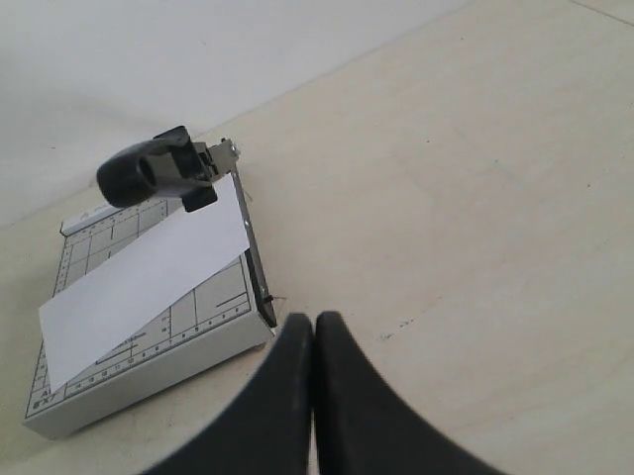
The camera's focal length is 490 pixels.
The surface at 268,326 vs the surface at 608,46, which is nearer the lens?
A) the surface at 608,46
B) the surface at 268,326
B)
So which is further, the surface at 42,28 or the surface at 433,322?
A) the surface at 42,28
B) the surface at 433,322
A)
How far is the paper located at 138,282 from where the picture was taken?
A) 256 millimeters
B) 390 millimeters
B)
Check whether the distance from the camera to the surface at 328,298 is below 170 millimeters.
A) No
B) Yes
A)
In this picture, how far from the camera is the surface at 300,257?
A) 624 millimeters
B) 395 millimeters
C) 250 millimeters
B)
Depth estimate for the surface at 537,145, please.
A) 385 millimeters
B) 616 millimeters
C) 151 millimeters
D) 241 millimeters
A)
